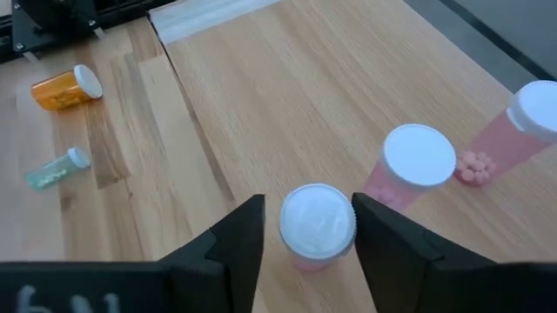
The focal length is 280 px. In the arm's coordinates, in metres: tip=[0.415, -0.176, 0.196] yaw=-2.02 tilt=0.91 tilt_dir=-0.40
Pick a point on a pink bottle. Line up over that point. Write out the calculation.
Pink bottle: at (317, 228)
Where the gripper would land: (309, 206)
Gap right in the image ~ 0.002 m
Gap up in the image ~ -0.013 m
Image right, in the arm's axes = (cos(yaw), sin(yaw)) = (cos(-2.02), sin(-2.02)) = (-0.434, -0.901)
Image up, in the arm's axes = (-sin(yaw), cos(yaw)) = (0.901, -0.434)
Move = gap right * image right + gap up * image up = 0.002 * (-0.434, -0.901) + (-0.013) * (0.901, -0.434) = (-0.013, 0.004) m
Goal = tip + move = (0.415, -0.176) + (-0.013, 0.004) = (0.402, -0.172) m
Distance to move = sqrt((-0.013)**2 + 0.004**2) = 0.014 m
Already lined up (within 0.02 m)? 0.014 < 0.02, so yes
